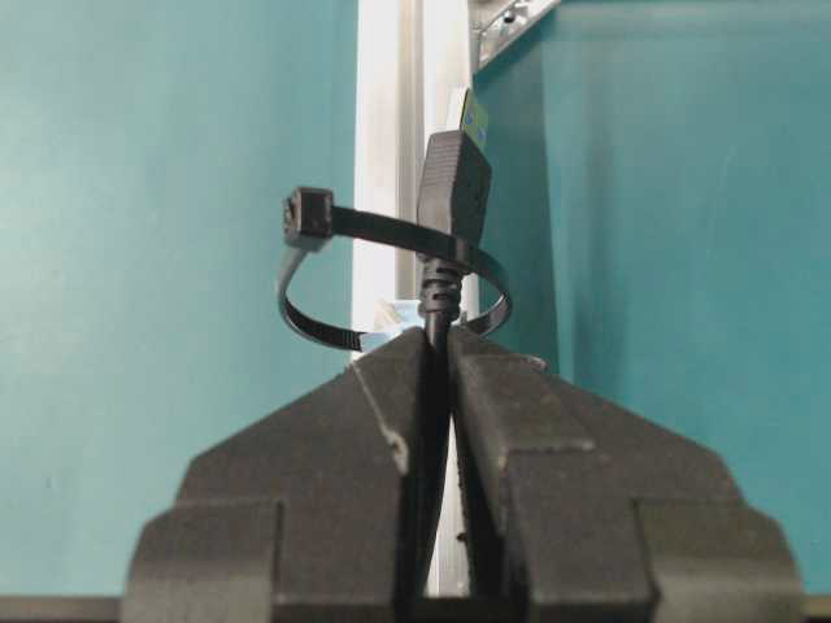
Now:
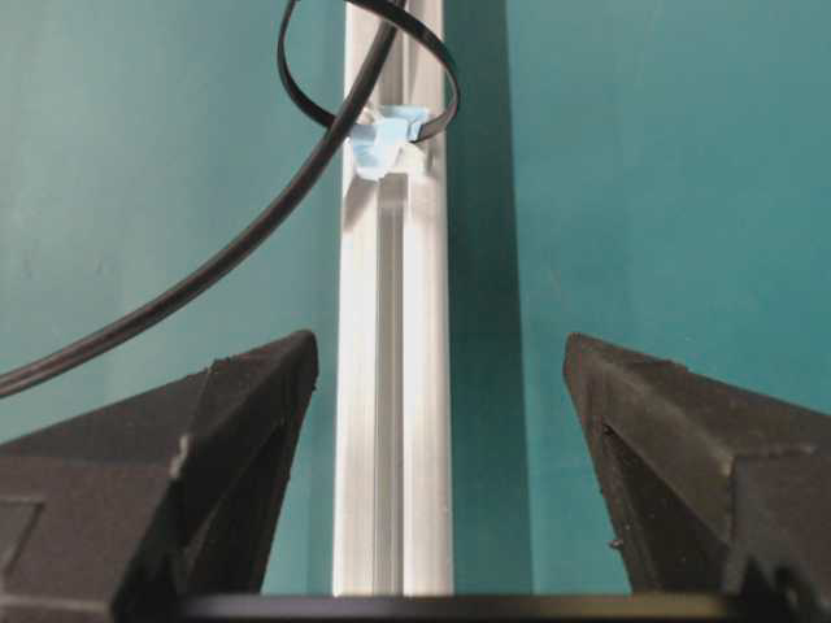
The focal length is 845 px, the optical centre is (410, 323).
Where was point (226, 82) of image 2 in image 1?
[206, 240]
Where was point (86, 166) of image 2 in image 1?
[33, 348]
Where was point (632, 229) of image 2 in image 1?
[709, 436]
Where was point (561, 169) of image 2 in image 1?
[617, 356]
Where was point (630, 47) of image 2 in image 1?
[694, 199]
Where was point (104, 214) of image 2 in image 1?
[54, 411]
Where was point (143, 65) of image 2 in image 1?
[105, 217]
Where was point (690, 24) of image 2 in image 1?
[765, 170]
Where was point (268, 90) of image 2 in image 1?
[256, 250]
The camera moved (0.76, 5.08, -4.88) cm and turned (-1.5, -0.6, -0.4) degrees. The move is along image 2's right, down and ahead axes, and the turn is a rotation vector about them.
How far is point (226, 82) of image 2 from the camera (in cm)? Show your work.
Same point in image 1: (206, 240)
Lens distortion: small
Corrected for the turn = (206, 240) rotated by (1.5, 0.6, 0.4) degrees = (215, 216)
Parallax in y = 216 − 82 = 134 px
Pixels from centre = 216 − 323 = -107 px
Depth = (focal length × move down − pixels from centre × move ahead) / parallax = (845 × 5.08 − (-107) × (-4.88)) / 134 = (4292.6 − 522.16) / 134 = 3770.44 / 134 = 28.1 cm
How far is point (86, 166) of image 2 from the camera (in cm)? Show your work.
Same point in image 1: (33, 348)
Lens distortion: small
Corrected for the turn = (33, 348) rotated by (1.5, 0.6, 0.4) degrees = (44, 323)
Parallax in y = 323 − 166 = 157 px
Pixels from centre = 323 − 323 = 0 px
Depth = (focal length × move down − pixels from centre × move ahead) / parallax = (845 × 5.08 − 0 × (-4.88)) / 157 = (4292.6 − 0) / 157 = 4292.6 / 157 = 27.3 cm
